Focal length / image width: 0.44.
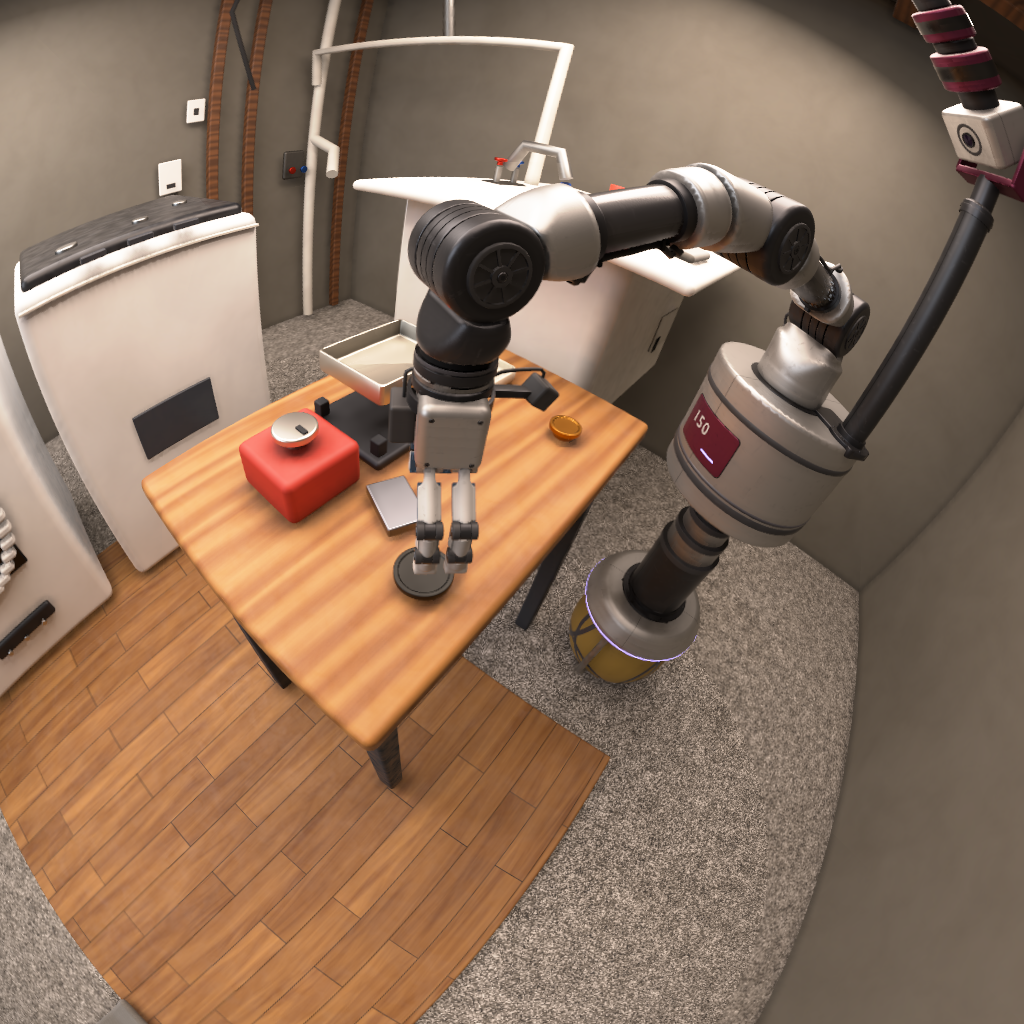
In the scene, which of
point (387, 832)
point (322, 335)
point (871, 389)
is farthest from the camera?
point (322, 335)

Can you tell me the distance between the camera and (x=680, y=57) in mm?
1082

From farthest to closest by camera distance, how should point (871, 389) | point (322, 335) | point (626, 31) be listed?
point (322, 335) > point (626, 31) > point (871, 389)

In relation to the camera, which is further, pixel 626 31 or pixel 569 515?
pixel 626 31

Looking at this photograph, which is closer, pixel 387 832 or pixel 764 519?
pixel 764 519

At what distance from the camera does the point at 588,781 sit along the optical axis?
3.710 feet

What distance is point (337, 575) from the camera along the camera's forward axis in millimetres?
514

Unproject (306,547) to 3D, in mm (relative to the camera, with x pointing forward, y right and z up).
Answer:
(530, -263, -46)

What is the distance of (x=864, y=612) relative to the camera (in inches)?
71.20

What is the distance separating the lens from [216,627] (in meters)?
1.182

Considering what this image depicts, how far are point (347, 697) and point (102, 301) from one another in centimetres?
111.0

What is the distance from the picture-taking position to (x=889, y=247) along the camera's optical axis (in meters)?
1.107

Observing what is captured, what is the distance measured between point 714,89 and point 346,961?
3.171 m

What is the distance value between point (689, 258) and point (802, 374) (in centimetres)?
37.8

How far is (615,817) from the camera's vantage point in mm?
1082

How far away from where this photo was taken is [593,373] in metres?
1.031

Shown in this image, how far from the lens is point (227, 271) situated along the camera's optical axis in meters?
0.946

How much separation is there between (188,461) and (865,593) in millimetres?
2845

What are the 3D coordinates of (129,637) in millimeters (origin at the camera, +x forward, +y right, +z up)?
(1051, -1264, -415)

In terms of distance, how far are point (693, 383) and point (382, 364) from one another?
1.779 metres

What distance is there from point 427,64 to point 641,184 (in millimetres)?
1513

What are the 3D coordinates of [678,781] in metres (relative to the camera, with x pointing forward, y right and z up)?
(1.183, 0.535, -0.865)

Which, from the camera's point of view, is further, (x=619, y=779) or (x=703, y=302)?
(x=703, y=302)
